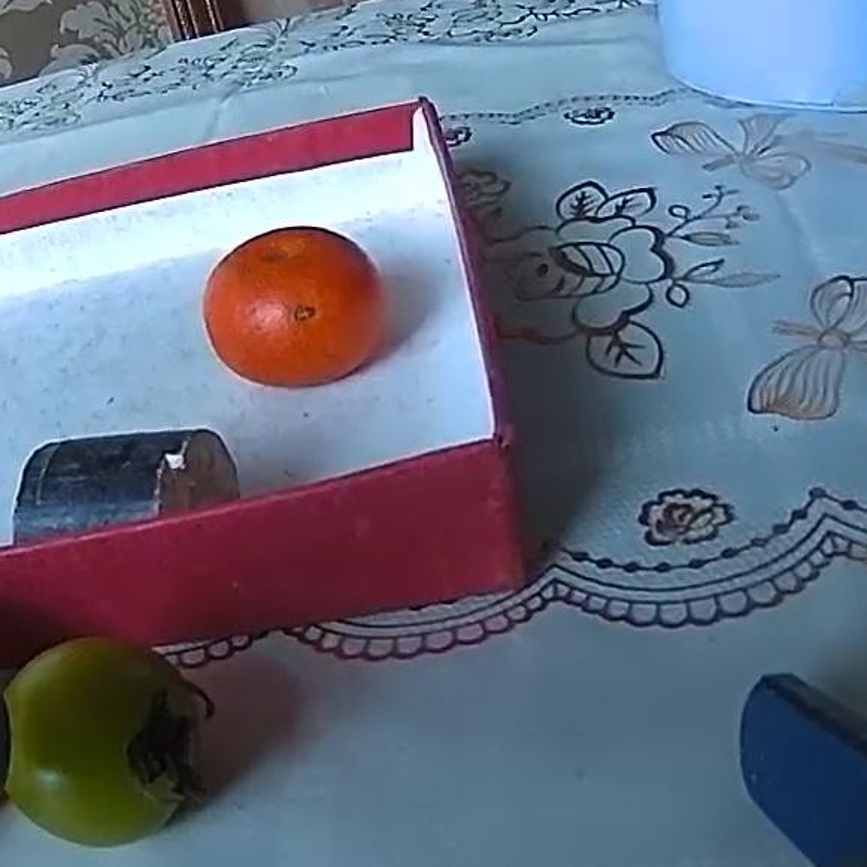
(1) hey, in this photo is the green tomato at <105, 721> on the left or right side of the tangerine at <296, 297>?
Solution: left
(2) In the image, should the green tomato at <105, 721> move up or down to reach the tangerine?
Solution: up
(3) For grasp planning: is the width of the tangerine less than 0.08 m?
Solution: yes
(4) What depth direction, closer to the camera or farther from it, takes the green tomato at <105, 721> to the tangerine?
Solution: farther
